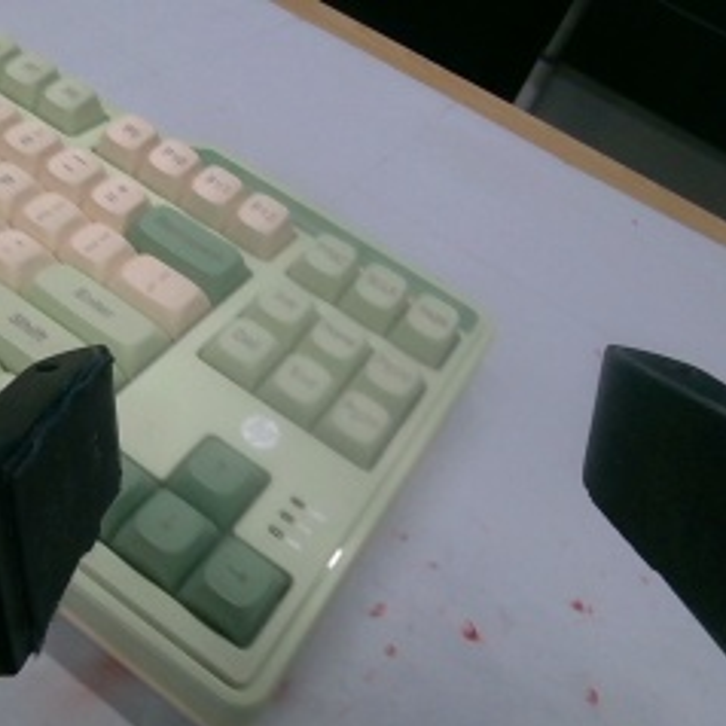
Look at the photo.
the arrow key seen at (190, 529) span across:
16 mm.
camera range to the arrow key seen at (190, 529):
148 mm.
